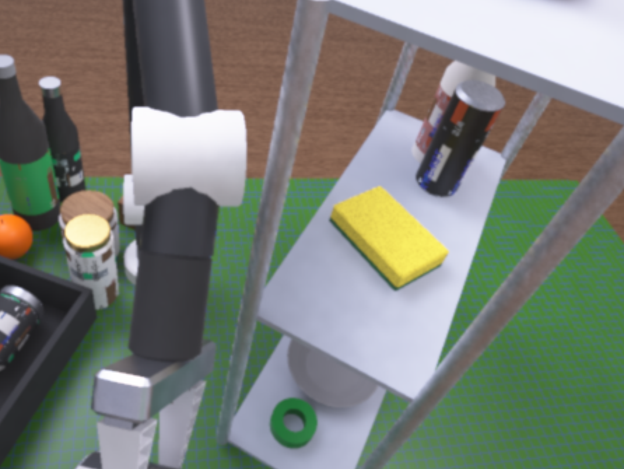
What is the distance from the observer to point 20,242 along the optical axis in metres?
0.808

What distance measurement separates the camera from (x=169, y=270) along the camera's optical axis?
373mm

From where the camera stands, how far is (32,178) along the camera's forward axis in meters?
0.805

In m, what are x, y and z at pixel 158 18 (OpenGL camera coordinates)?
(-0.110, 0.154, -0.379)

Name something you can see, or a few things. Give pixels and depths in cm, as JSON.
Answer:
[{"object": "jar", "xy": [0, 329], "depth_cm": 68.7}, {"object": "bottle", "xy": [23, 151], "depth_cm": 76.3}]

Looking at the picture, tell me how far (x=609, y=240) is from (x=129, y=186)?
3.179ft

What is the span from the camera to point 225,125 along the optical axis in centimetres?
37.7

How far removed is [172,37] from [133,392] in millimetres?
243

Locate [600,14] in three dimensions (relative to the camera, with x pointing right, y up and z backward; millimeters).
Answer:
(170, 130, -333)

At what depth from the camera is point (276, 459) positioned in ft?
2.362

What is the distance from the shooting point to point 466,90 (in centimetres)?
58.1

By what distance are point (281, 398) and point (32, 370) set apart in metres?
0.334

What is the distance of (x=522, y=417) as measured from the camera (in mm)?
851

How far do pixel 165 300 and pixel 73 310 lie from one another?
0.421 m

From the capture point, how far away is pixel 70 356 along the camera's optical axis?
0.753 meters
